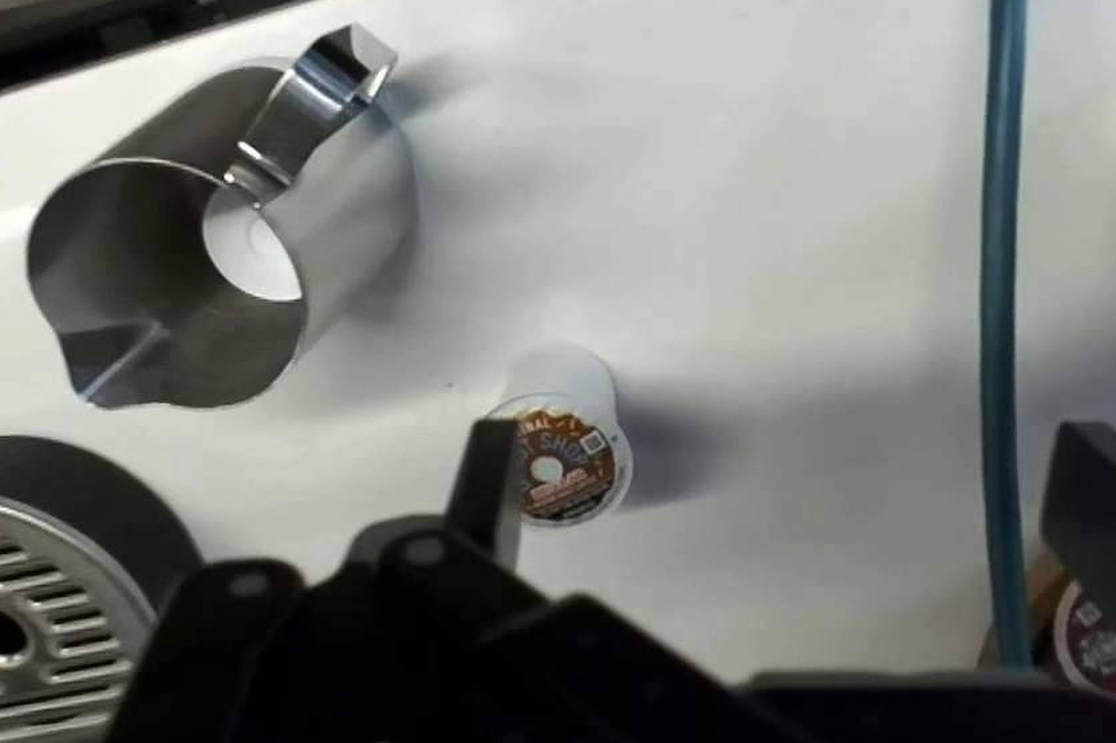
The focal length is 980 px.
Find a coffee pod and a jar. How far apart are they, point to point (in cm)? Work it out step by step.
Coffee pod: at (567, 467), depth: about 29.3 cm
Jar: at (355, 201), depth: about 25.8 cm
Difference across the image: about 9.2 cm
Depth difference = 29.3 - 25.8 = 3.5 cm
Total distance = sqrt(difference across the image^2 + depth difference^2) = sqrt(9.2^2 + 3.5^2) = 9.8 cm
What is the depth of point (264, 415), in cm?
34.4
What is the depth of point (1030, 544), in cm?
34.7
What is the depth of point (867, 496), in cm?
34.5
